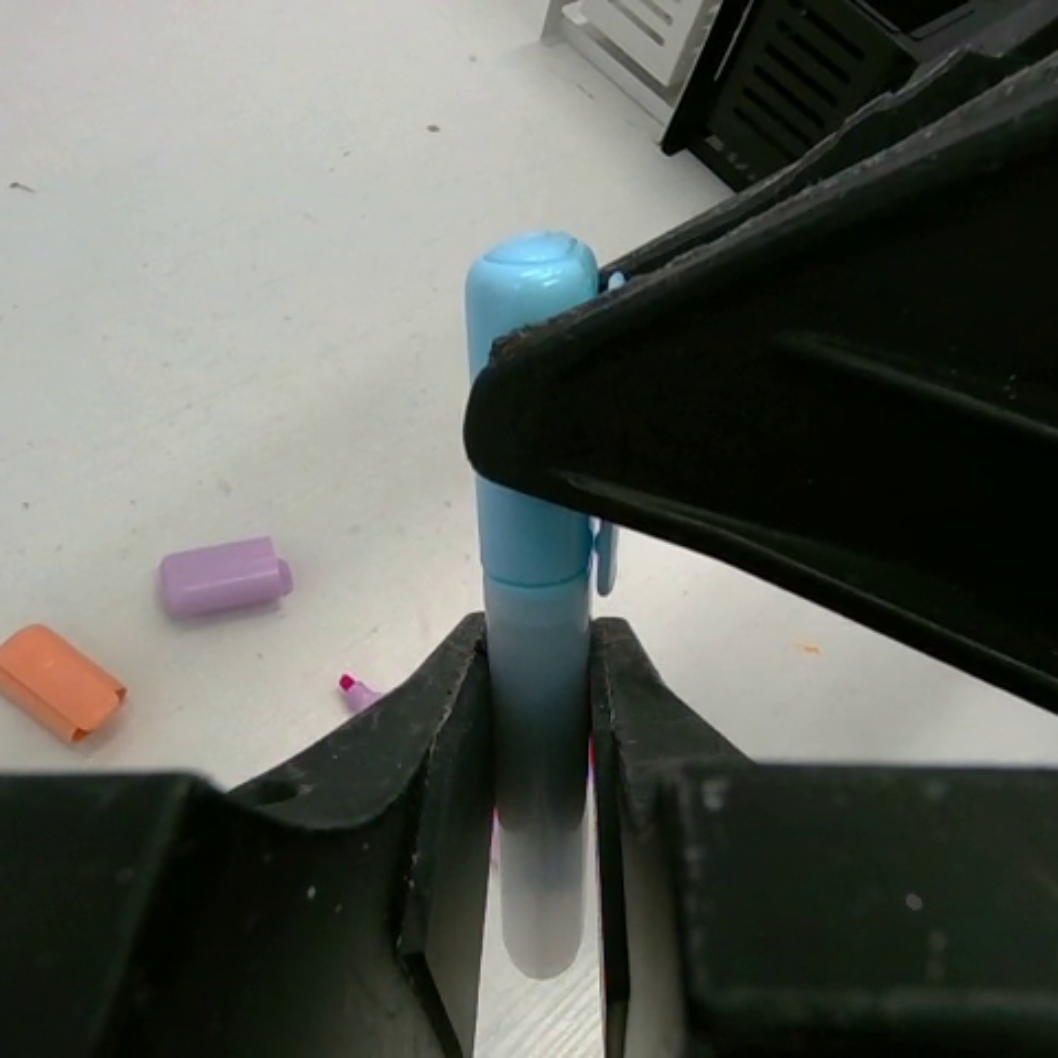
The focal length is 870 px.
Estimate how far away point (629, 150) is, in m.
0.516
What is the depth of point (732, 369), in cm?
8.7
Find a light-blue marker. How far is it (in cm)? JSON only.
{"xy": [534, 276], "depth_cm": 9.5}
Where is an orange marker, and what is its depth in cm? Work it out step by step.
Location: (38, 671)
Opposite edges: (2, 643), (105, 720)
Span in pixels = sqrt((105 - 2)**2 + (720 - 643)**2) = 129 px
True span ~ 4.3 cm
Depth = focal length * true span / span in pixels = 870 * 4.3 / 129 = 29.0 cm
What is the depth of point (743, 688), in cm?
36.8
